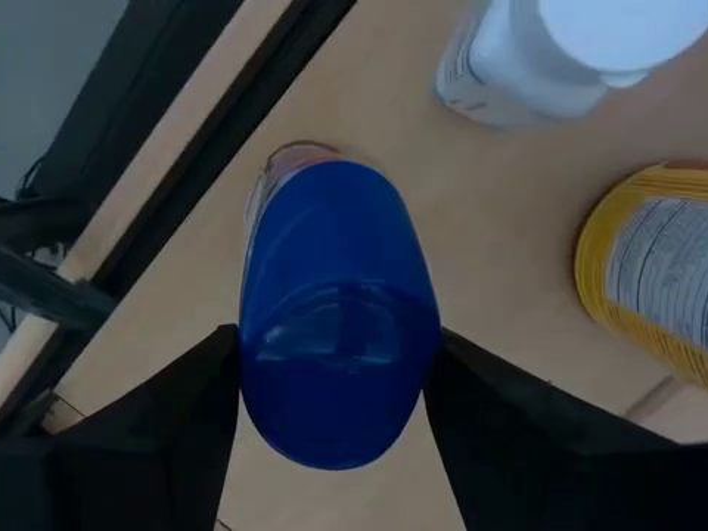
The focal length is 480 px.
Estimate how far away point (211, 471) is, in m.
0.079
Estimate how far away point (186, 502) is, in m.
0.066
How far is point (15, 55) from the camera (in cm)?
106.8
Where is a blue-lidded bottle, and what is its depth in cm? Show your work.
Pixel: (338, 322)
Edges: (241, 305), (435, 305)
Apparent size = 435 − 241 = 194 px
True size ≈ 3.9 cm
Distance = focal length × true size / apparent size = 480 × 3.9 / 194 = 9.6 cm
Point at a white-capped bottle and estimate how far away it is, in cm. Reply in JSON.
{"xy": [542, 53], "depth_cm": 10.5}
